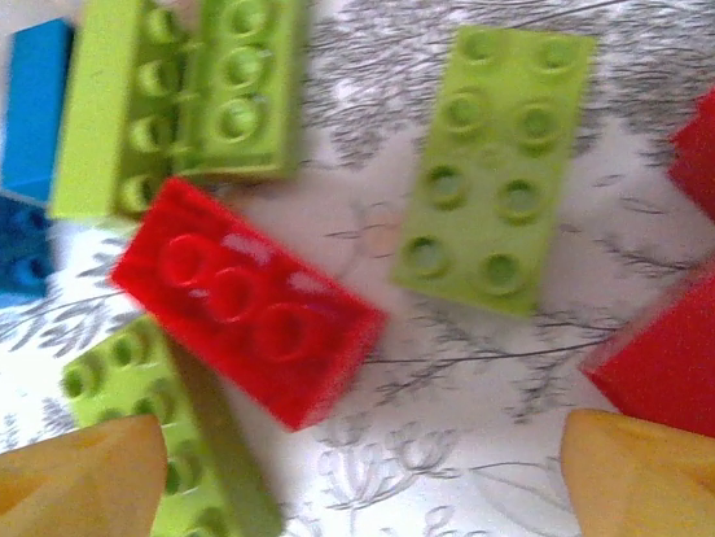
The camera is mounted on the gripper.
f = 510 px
the green brick at 478,226_width ... 3.0 centimeters
length (the green brick at 478,226) ... 6.2 centimeters
the green brick at 478,226 distance from the red lego at 271,323 ... 5.1 centimeters
